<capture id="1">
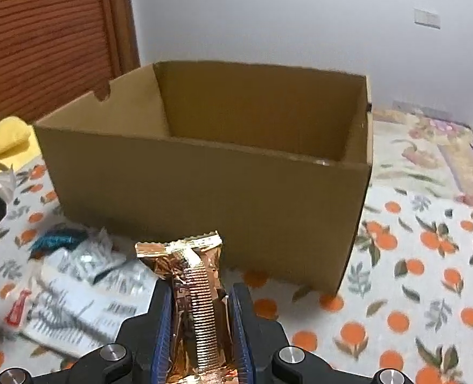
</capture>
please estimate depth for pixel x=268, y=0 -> 1798 mm
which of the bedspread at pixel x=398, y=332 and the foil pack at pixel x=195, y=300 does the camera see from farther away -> the bedspread
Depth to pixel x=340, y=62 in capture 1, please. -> 1898 mm
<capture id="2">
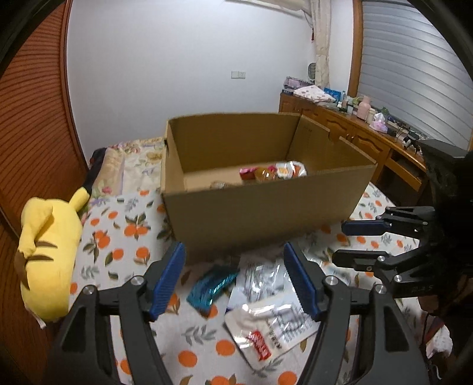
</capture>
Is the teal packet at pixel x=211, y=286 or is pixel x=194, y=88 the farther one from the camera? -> pixel x=194, y=88
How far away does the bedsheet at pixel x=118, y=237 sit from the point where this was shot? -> 241 mm
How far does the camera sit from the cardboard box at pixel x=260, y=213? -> 191 mm
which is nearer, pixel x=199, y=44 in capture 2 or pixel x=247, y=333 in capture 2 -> pixel x=247, y=333 in capture 2
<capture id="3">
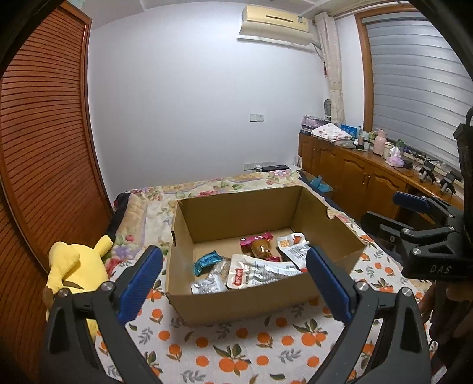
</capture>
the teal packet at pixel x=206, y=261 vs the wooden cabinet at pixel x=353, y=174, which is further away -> the wooden cabinet
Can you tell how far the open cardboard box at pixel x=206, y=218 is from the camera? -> 414 mm
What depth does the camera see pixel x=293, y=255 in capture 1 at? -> 253 mm
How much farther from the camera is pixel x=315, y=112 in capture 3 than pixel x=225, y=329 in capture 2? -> 1911 mm
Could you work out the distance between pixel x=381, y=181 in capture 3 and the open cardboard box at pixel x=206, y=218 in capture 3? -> 1389 mm
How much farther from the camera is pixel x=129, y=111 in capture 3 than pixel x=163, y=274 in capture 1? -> 1451 mm
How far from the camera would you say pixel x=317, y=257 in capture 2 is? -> 236 mm
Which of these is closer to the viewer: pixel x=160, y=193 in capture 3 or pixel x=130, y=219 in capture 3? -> pixel x=130, y=219 in capture 3
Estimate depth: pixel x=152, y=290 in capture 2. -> 68 mm
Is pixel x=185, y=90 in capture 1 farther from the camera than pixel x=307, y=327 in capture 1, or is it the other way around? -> pixel x=185, y=90 in capture 1
